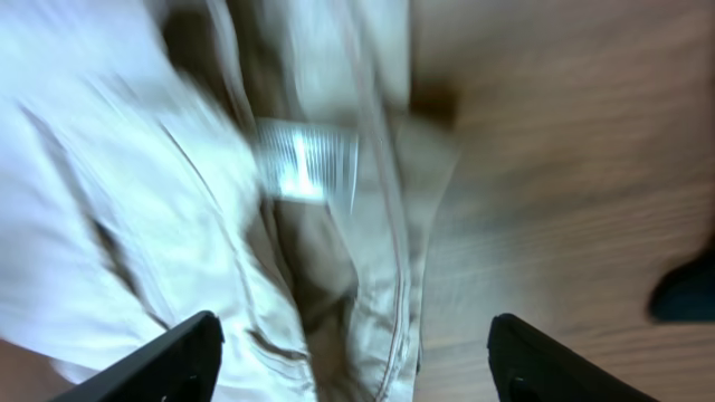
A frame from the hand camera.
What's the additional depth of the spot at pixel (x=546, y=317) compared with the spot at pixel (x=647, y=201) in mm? 39
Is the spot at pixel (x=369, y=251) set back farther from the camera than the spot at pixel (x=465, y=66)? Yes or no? yes
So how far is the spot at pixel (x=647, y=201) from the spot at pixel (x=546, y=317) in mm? 87
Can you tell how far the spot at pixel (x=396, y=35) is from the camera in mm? 173
